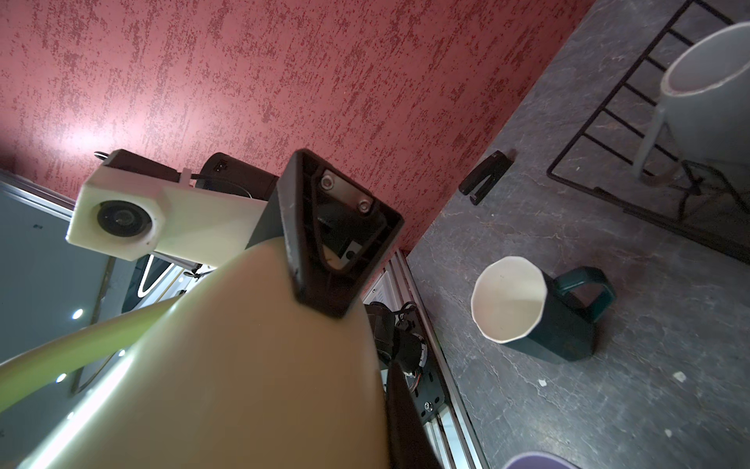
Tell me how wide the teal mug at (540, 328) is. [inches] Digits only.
3.0
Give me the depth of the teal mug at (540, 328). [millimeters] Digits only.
231
